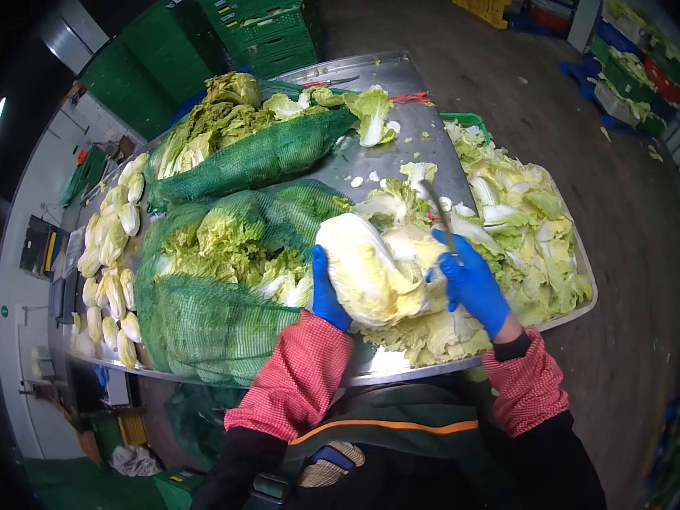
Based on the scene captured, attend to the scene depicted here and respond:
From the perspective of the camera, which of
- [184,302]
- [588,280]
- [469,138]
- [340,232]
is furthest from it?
[469,138]

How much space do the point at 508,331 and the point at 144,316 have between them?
78.1cm

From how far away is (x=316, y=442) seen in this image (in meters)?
0.233

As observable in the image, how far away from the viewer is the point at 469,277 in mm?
286

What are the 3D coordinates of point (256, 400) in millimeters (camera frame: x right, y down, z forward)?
(-121, 201, 310)

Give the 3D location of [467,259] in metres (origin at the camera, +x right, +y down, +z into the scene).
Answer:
(0.161, 0.004, 0.304)

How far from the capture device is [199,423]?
3.674 feet

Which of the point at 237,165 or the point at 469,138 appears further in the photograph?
the point at 469,138

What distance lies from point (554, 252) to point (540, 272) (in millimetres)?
119

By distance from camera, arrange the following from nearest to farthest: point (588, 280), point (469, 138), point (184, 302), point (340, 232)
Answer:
point (340, 232) → point (184, 302) → point (588, 280) → point (469, 138)

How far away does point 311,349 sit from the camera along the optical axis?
35.2 cm

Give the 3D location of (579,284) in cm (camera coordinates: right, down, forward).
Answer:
(77.6, 8.8, 57.3)

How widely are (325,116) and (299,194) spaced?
0.300m

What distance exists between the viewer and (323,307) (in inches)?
14.14

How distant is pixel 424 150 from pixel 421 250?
308 mm

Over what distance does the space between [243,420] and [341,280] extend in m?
0.247

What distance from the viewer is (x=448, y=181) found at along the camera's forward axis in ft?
1.974

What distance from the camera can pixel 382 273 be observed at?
32.4 centimetres

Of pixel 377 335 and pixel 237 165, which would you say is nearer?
pixel 377 335

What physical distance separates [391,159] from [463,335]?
0.476 meters

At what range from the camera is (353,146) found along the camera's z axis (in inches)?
28.21

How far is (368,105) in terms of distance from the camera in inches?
26.98
